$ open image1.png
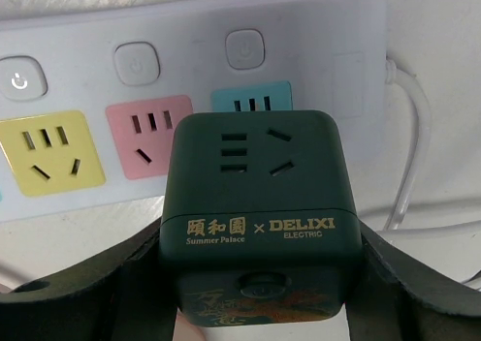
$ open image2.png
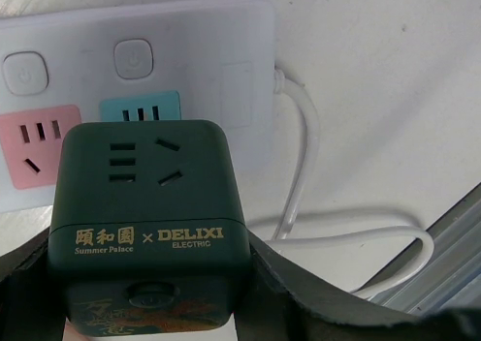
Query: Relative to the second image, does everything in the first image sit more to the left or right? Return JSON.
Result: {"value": "right"}
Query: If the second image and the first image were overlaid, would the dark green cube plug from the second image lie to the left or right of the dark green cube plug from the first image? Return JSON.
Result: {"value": "left"}
